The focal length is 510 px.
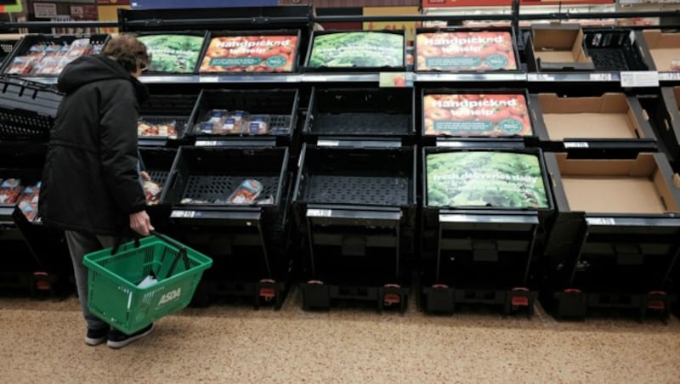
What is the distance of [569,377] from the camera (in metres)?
2.37

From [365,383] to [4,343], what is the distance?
195 centimetres

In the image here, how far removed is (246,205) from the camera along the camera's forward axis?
2.75 m

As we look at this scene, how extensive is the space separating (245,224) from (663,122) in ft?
8.42

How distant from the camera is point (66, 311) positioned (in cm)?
302

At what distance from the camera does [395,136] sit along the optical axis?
2988 mm

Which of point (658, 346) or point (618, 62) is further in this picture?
point (618, 62)

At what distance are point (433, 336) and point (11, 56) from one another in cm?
347

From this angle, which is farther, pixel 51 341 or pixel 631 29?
pixel 631 29

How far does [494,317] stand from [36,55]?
142 inches

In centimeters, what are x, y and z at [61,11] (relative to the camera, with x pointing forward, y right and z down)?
(645, -355, -230)

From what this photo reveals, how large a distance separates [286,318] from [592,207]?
1.85 metres

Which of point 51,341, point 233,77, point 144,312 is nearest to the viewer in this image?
point 144,312

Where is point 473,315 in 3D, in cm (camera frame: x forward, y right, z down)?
(292, 77, 72)

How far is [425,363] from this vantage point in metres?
2.48

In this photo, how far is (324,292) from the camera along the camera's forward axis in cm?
292

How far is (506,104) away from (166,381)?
8.01 feet

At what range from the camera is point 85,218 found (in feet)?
7.79

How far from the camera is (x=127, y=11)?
148 inches

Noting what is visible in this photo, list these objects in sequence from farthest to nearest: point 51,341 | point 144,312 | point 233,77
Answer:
1. point 233,77
2. point 51,341
3. point 144,312

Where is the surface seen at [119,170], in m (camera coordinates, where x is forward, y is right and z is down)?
(2.24, -0.98, -0.10)

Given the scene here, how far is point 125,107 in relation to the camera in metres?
2.28
